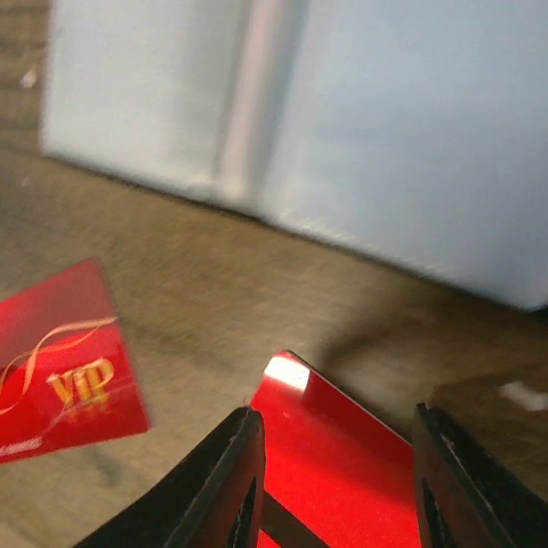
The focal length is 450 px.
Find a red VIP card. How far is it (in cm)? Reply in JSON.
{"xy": [53, 385], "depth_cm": 14.5}
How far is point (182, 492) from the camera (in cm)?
5.9
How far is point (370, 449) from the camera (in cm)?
10.3
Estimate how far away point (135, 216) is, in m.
0.122
